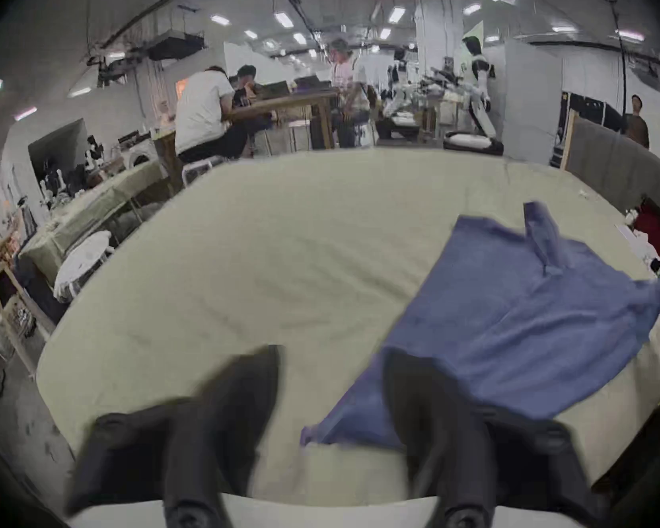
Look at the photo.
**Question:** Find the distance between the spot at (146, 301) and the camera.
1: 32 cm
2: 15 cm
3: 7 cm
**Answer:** 1

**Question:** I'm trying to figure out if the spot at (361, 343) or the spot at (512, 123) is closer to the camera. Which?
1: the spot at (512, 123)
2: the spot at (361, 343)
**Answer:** 2

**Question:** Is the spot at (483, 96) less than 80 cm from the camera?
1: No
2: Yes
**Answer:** 1

